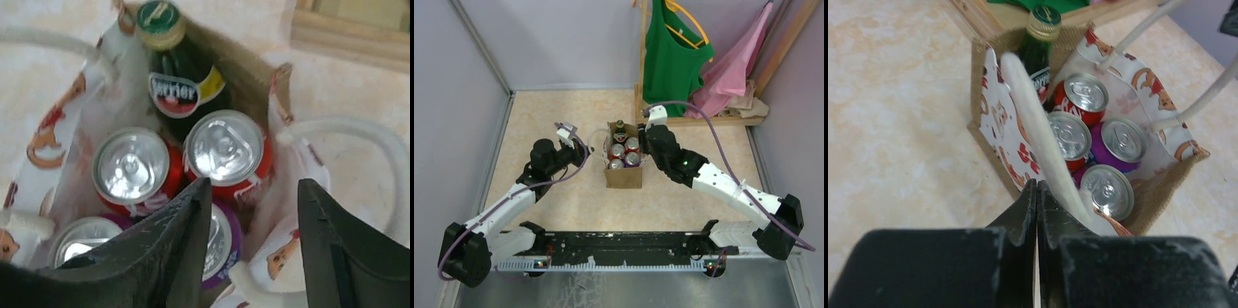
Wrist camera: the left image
The TCP must translate sideways to align with the green bottle at (x=175, y=86), by six centimetres left.
In this image, the depth of the green bottle at (x=175, y=86) is roughly twenty-eight centimetres.
